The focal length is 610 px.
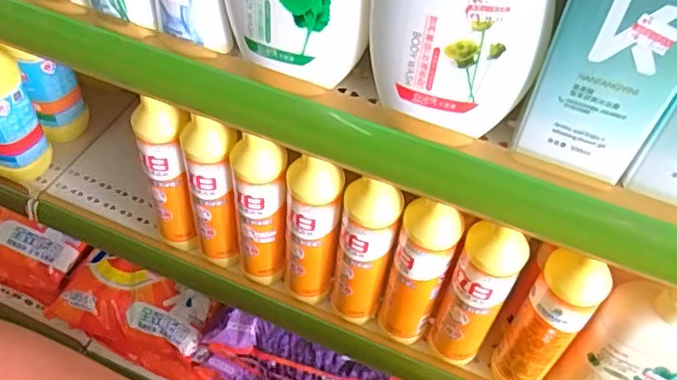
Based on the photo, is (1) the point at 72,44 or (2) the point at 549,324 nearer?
(1) the point at 72,44

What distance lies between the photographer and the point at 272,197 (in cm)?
58.3

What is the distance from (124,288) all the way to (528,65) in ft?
2.537

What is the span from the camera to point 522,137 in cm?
40.2

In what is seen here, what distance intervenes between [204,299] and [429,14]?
0.716 meters

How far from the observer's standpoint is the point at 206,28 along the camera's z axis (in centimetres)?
44.4

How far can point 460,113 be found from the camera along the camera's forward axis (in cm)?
40.0

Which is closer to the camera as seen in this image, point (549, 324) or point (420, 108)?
point (420, 108)

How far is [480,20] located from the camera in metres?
0.349

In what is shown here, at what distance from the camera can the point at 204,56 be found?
455mm

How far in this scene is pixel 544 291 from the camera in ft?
1.745

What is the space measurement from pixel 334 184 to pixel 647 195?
0.839 feet

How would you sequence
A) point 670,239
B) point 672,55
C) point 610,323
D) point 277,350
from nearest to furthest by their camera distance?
point 672,55
point 670,239
point 610,323
point 277,350

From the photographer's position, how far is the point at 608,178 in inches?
15.66

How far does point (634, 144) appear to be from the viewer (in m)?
0.374

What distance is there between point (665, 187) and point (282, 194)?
32.7 cm

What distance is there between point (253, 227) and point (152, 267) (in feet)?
0.620

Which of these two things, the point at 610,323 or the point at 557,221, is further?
the point at 610,323

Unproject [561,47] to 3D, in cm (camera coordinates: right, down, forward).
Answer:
(12.8, -8.2, 35.0)

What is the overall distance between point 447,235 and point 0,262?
785mm

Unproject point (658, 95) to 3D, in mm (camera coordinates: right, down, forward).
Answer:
(181, -53, 345)

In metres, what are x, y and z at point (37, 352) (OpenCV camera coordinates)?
(-0.181, 0.098, 0.365)

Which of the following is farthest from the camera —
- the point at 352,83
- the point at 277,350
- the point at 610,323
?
the point at 277,350
